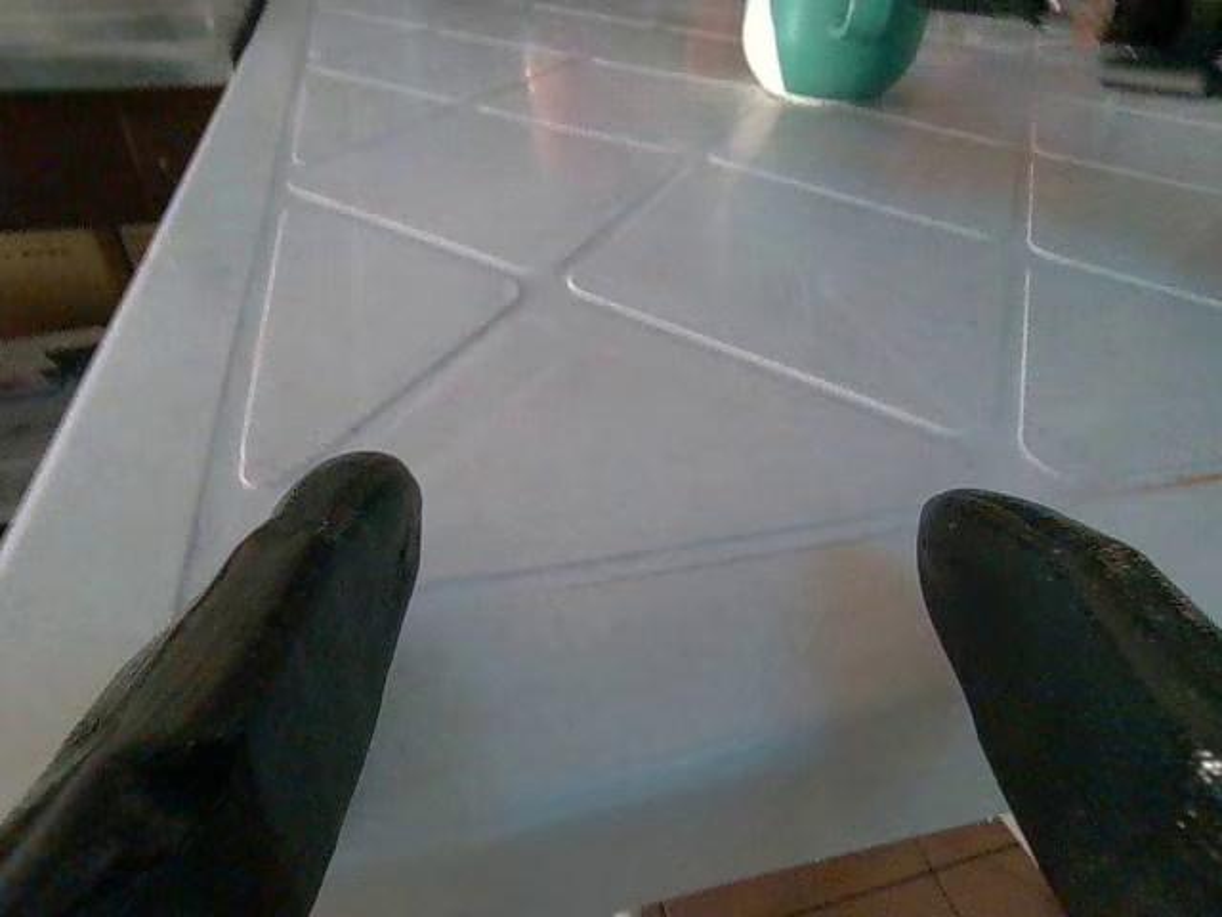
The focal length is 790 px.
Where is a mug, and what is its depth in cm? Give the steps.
Position in the image: (835, 42)
Endpoints: (743, 52), (915, 52)
Size in the image = 915 − 743 = 172 px
Actual size ≈ 7.1 cm
Distance = focal length × actual size / size in the image = 790 × 7.1 / 172 = 32.6 cm
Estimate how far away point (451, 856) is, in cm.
8.5
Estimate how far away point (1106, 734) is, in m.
0.07
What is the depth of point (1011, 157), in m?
0.29
